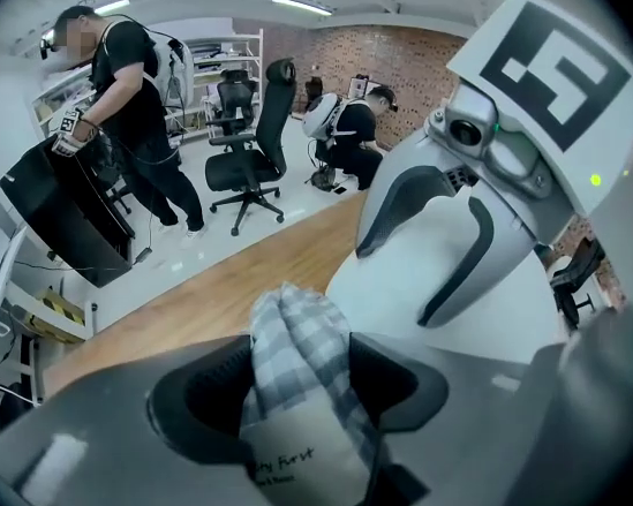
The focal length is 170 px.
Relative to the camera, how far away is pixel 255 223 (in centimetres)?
129.5

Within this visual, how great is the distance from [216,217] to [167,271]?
0.57 metres

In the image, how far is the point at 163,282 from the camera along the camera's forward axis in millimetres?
907

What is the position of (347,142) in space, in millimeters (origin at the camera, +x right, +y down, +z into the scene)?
(244, -839, 1201)

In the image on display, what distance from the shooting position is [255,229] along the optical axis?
125.7 cm

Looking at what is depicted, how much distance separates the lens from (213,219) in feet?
4.17

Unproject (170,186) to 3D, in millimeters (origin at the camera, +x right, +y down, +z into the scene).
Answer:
(-819, -380, 769)

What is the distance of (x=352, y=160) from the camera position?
1.31 m

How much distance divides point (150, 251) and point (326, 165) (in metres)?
1.63

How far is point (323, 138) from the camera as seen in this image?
4.015 feet

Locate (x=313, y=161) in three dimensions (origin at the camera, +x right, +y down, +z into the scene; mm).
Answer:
(-32, -1078, 1941)

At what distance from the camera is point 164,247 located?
106.1 centimetres

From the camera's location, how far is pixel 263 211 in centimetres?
137.9

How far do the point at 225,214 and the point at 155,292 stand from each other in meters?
0.78

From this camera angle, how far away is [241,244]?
1163mm
